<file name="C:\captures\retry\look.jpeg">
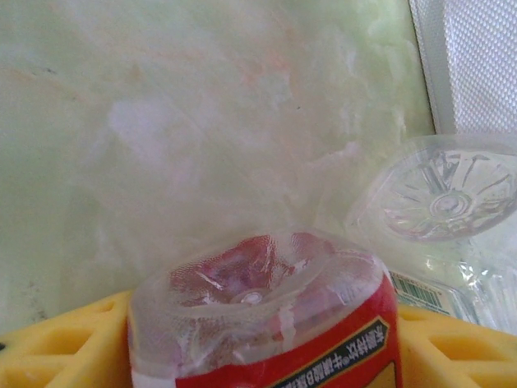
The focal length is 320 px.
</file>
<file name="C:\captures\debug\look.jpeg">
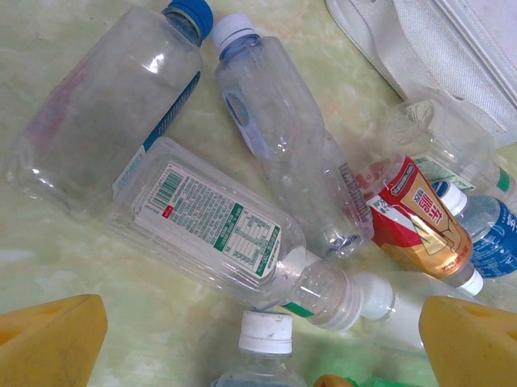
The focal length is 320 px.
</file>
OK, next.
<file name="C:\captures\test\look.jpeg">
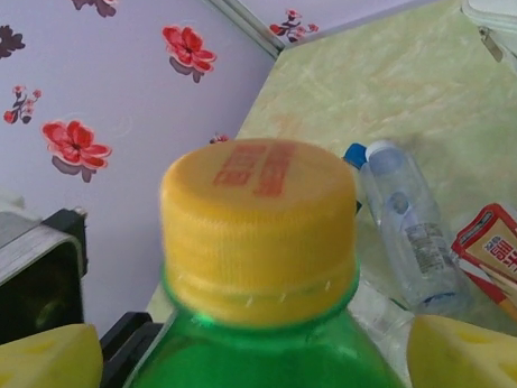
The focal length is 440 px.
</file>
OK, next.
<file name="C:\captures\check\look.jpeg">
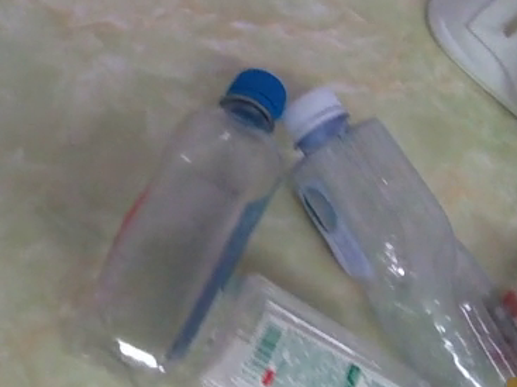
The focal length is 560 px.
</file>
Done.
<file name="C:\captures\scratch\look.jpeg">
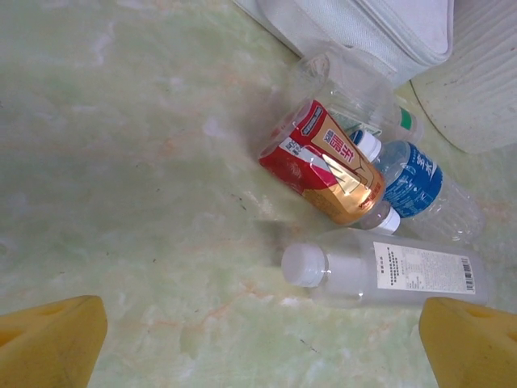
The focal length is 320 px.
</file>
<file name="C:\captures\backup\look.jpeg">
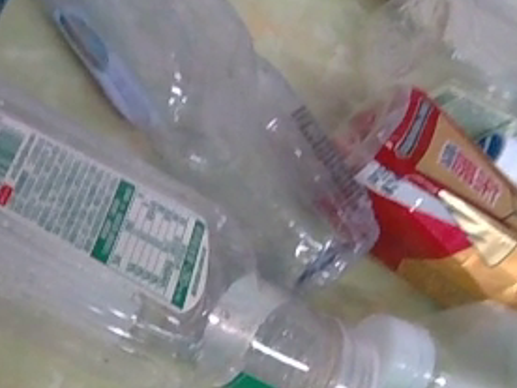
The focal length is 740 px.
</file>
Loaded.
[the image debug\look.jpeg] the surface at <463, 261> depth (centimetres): 24
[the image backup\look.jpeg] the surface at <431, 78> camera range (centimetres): 33
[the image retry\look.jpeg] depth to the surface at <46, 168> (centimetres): 8
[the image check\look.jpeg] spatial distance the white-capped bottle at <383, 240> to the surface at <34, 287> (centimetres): 16
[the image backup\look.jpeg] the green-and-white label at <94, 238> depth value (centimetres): 20
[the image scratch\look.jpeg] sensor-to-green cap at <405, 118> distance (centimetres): 33
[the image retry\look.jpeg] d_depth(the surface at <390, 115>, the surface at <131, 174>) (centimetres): 6
